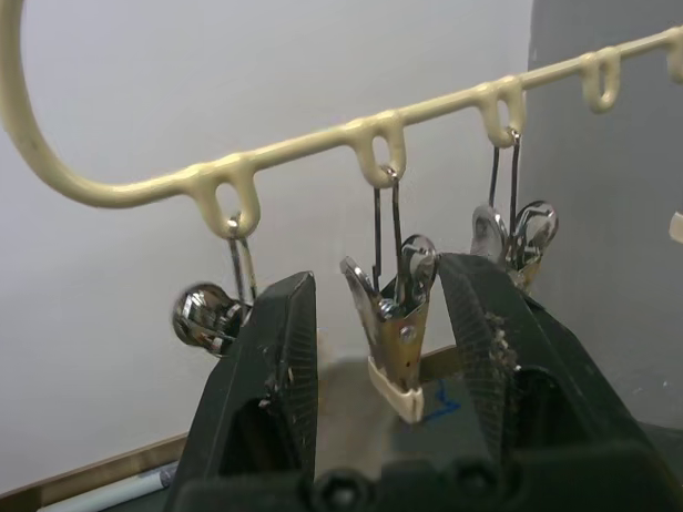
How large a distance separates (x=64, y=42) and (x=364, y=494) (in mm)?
605

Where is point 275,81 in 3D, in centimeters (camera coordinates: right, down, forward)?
(-8.8, -23.4, 58.2)

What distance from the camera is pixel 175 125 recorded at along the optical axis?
567 mm

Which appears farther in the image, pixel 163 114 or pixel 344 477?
pixel 163 114

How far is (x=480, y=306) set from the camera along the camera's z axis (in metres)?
0.077

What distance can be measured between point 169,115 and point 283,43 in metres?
0.175

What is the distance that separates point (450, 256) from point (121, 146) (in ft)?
1.869

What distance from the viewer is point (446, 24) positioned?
0.623 m

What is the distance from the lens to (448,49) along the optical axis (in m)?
0.641

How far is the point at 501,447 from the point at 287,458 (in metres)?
0.034

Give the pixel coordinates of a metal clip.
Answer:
[393,324]

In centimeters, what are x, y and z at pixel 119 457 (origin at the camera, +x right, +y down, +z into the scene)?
(-40.7, 36.9, 79.8)

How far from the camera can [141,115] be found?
1.803 feet

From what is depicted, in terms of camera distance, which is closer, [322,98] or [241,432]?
[241,432]

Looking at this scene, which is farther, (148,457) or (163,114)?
(148,457)

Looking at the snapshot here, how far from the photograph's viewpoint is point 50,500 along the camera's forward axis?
80.9 centimetres

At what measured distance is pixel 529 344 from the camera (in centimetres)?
6.9

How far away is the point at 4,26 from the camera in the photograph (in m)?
0.079
